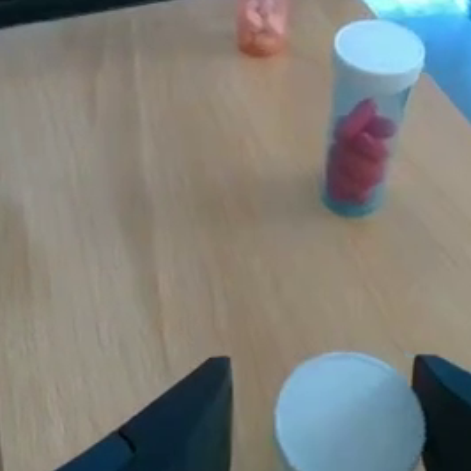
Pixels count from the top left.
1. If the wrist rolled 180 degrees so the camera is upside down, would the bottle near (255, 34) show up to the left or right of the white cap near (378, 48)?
right
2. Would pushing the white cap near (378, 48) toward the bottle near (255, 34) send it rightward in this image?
no
